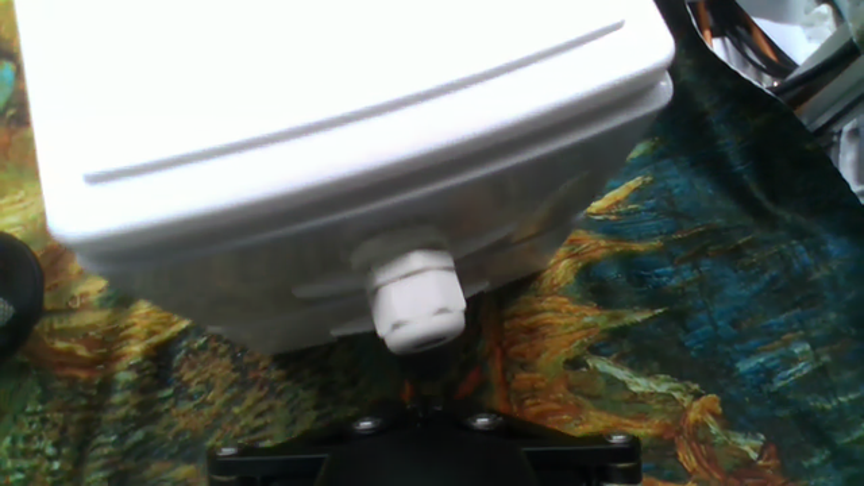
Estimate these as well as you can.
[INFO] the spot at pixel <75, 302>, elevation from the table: 0.0 centimetres
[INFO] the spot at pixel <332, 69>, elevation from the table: 19.8 centimetres
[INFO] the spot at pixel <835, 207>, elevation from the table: 2.3 centimetres
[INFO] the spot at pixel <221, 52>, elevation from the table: 19.8 centimetres
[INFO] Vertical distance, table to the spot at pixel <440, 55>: 19.7 centimetres
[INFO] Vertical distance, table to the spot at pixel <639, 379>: 0.0 centimetres
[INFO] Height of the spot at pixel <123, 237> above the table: 19.4 centimetres
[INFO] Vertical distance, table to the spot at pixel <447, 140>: 19.5 centimetres
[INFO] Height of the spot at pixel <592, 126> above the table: 18.5 centimetres
